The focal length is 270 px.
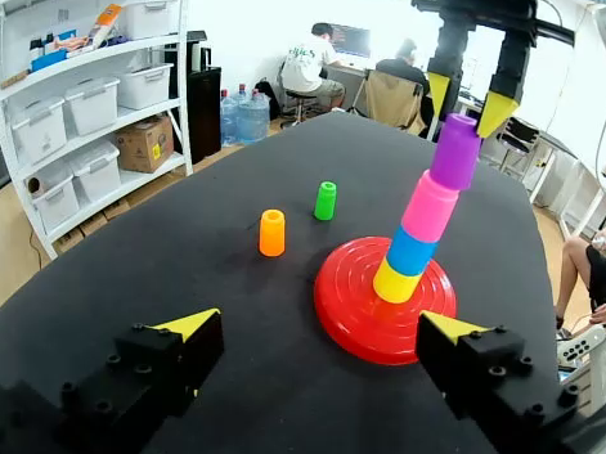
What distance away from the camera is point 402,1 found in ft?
6.513

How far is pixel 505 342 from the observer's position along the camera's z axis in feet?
0.196

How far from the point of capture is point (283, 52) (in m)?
2.480

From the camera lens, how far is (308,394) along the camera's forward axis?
21.3 cm

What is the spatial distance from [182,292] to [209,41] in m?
2.273

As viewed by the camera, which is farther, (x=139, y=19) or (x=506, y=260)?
(x=139, y=19)

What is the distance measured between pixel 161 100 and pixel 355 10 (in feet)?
7.946

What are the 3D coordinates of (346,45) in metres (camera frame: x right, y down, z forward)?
(0.443, -1.934, 2.398)

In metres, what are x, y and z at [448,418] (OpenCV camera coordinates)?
(0.138, 0.192, 0.188)

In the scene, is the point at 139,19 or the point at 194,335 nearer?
the point at 194,335

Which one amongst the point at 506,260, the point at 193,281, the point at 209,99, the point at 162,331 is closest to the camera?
the point at 162,331

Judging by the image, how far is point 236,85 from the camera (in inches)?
89.55

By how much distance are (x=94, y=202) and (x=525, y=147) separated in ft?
10.143

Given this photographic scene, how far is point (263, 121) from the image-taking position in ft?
6.580

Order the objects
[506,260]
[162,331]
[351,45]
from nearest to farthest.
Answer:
[162,331]
[506,260]
[351,45]

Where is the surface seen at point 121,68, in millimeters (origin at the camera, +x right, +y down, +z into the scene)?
(-1222, -1017, 1261)

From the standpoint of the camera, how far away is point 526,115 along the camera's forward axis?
1.911 m

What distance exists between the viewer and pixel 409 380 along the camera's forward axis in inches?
8.89

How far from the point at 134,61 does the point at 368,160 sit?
69.39 inches

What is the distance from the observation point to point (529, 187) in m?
2.147

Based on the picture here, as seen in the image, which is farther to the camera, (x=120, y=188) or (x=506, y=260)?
(x=120, y=188)

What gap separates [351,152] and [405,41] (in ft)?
6.324

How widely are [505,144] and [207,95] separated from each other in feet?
7.788
